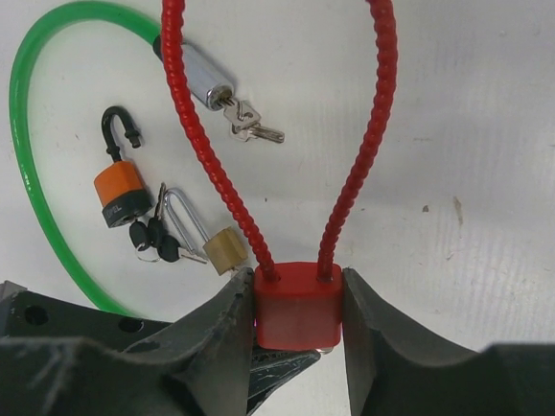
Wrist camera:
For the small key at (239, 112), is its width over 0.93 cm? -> Yes
